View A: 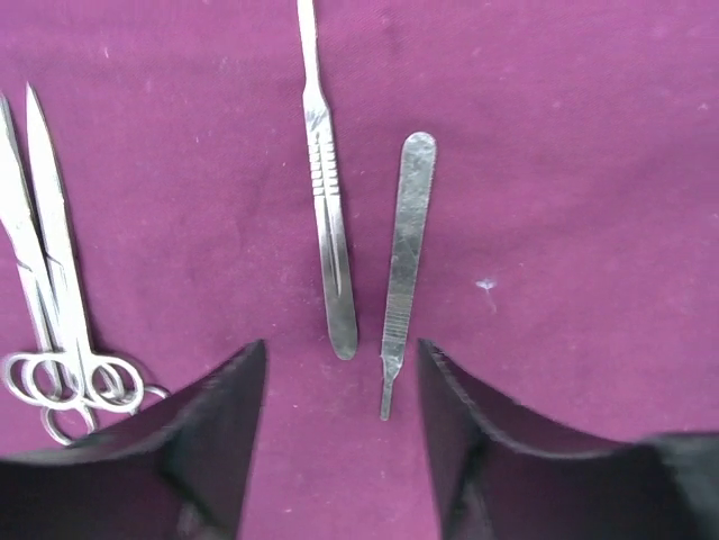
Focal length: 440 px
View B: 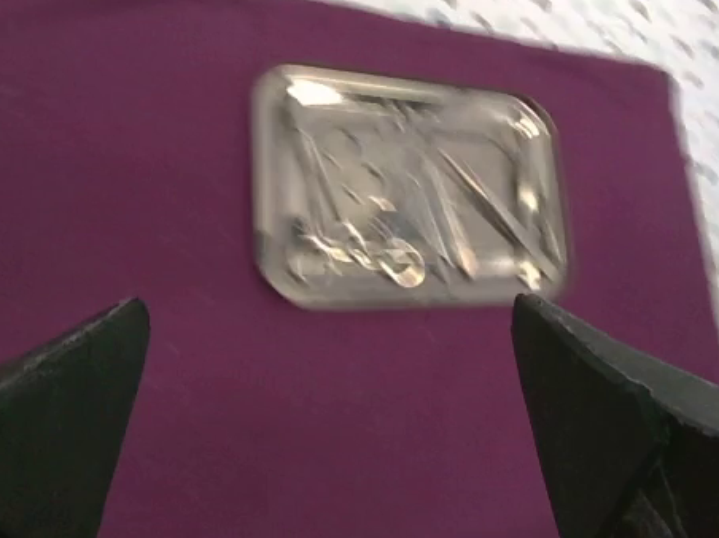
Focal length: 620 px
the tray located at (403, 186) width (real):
17.0cm.
